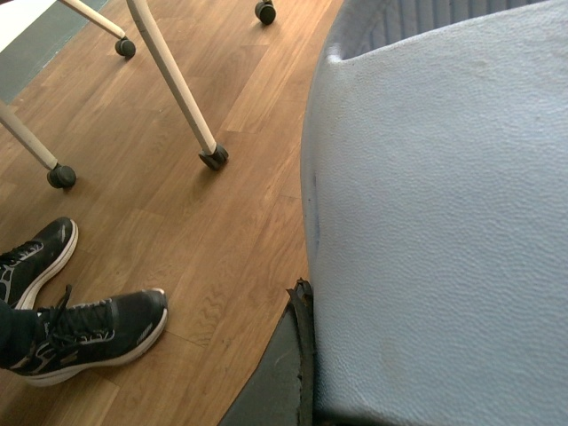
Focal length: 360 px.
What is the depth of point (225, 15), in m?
1.076
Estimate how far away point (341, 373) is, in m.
0.065
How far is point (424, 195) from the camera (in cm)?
6.2
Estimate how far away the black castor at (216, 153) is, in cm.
72.0
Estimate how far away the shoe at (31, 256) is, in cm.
66.4
